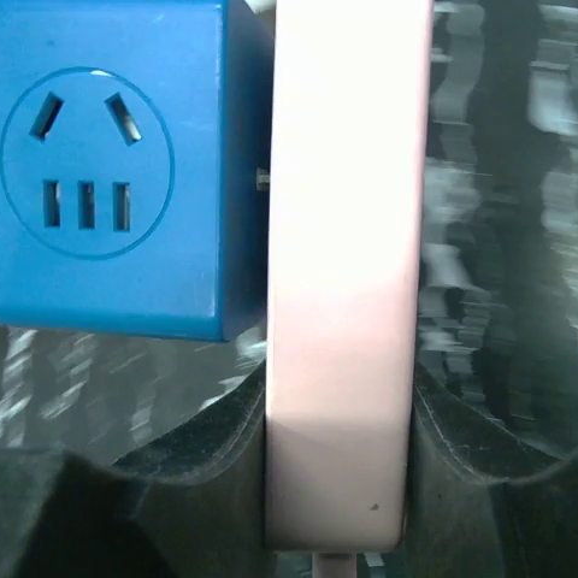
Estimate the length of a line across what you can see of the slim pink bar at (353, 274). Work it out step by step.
Physical size ≈ 2.8 cm
Edge pixels: (270, 270), (417, 278)
Size in the image = √((417 − 270)² + (278 − 270)²) = 147 px
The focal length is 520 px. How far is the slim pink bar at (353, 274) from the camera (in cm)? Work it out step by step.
Depth = focal length × physical size / size in the image = 520 × 2.8 / 147 = 9.9 cm
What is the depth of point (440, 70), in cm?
24.3
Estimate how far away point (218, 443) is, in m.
0.082
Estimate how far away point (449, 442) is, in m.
0.083
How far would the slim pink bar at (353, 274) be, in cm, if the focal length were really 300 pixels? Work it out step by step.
Depth = focal length × physical size / size in the image = 300 × 2.8 / 147 = 5.7 cm
